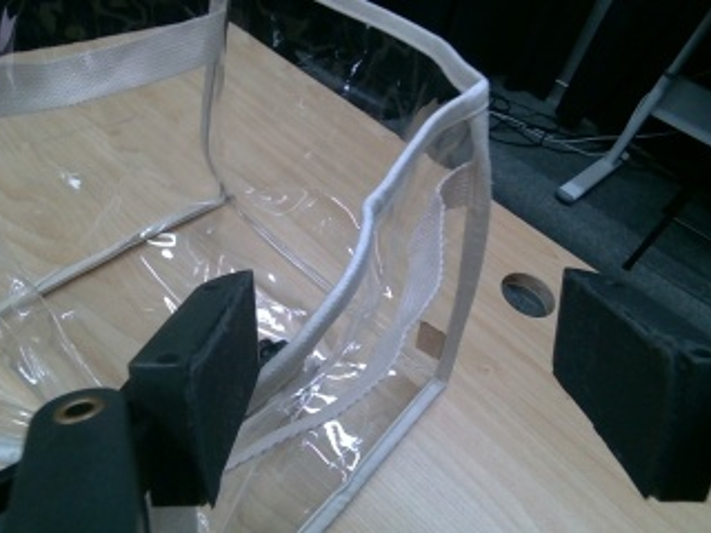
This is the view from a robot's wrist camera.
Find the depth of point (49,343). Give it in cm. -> 31.0 cm
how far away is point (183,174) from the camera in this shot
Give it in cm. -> 43.2 cm
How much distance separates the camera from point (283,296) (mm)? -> 366 mm
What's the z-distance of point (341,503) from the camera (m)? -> 0.275 m
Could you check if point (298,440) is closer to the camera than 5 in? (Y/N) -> N
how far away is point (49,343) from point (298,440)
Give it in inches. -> 6.7 in
